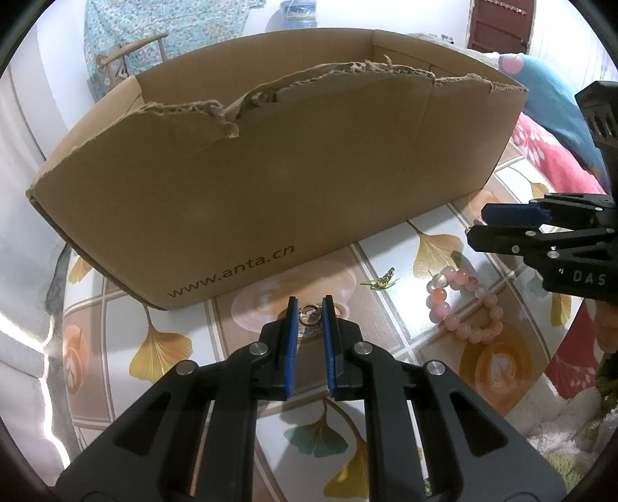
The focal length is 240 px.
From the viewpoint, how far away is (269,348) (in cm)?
8.0

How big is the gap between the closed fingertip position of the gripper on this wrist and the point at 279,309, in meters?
0.018

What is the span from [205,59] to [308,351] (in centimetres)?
28.3

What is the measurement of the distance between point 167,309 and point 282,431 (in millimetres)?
99

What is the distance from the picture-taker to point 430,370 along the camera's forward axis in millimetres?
64

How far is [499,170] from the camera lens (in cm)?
19.7

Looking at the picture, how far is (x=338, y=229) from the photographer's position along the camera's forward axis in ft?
0.435

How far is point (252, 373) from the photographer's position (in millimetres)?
69

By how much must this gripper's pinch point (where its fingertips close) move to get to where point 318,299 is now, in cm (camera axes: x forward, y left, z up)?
(0.3, -0.4, 0.4)

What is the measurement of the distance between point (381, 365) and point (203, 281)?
0.096 meters

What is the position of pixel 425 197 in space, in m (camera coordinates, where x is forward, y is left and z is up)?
(0.145, -0.077, 0.033)

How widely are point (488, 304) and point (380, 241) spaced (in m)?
0.088

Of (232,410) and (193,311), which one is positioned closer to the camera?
(232,410)

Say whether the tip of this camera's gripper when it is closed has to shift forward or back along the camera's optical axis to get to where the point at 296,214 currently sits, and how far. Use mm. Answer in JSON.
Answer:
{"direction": "back", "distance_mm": 25}

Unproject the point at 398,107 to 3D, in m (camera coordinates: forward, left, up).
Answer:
(0.077, -0.034, 0.054)

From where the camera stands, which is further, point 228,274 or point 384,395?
point 228,274

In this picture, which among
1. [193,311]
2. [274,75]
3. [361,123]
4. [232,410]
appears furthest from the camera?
[274,75]

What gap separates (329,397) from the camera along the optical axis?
0.335 feet

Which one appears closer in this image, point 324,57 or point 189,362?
point 189,362

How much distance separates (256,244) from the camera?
0.112m

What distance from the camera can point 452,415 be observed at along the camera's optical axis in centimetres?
4.4

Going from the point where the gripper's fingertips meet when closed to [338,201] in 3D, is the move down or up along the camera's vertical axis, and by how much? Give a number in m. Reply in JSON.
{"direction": "up", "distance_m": 0.056}

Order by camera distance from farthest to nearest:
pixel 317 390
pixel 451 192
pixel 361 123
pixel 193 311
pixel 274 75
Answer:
pixel 274 75, pixel 451 192, pixel 193 311, pixel 317 390, pixel 361 123

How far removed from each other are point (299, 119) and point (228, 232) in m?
0.054

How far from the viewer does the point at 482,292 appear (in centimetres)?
12.7

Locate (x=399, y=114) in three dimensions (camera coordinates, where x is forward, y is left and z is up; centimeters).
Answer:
(8.0, -3.6, 5.3)

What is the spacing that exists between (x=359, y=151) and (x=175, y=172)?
69 mm
